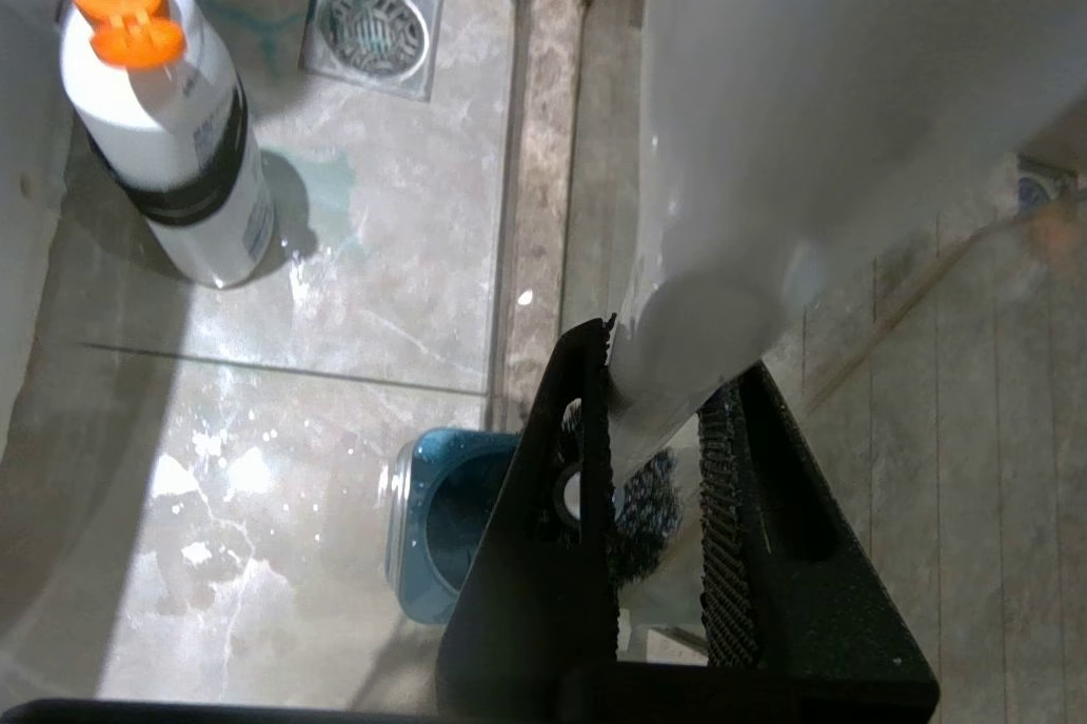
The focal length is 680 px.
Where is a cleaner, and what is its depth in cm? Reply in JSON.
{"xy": [165, 147], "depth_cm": 30.2}
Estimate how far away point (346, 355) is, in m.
0.513
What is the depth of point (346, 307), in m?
0.518
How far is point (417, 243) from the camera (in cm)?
54.2
